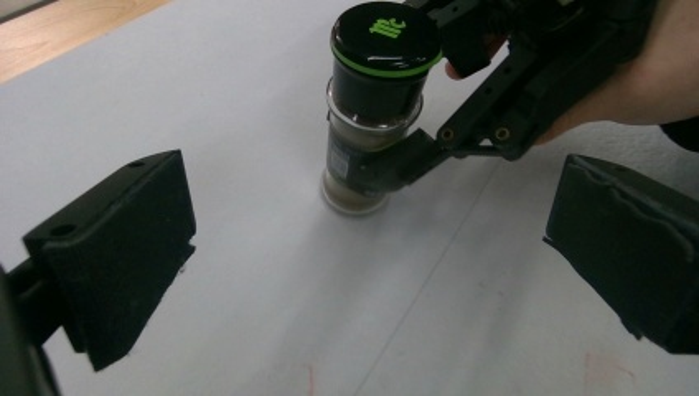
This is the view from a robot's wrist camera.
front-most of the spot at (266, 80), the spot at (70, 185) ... The spot at (70, 185).
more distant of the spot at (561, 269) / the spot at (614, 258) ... The spot at (561, 269).
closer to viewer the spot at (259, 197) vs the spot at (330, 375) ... The spot at (330, 375).
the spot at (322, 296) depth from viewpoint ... 18.5 cm.
